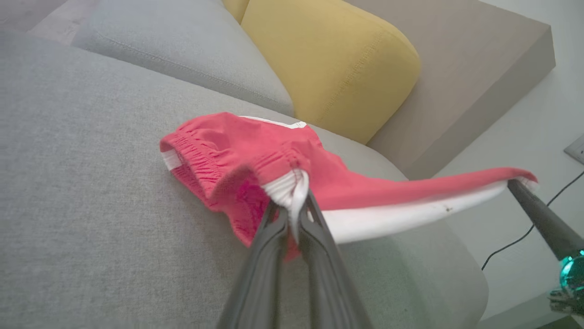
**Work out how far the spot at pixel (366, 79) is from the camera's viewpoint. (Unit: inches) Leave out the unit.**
25.9

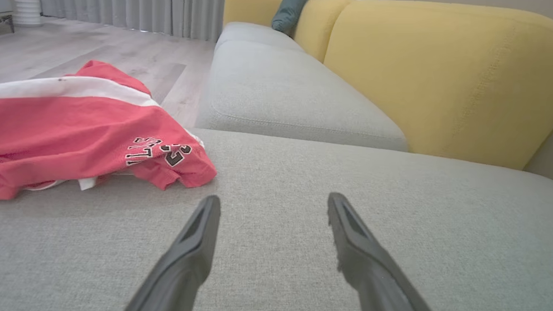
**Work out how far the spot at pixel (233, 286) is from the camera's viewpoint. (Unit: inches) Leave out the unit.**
8.1

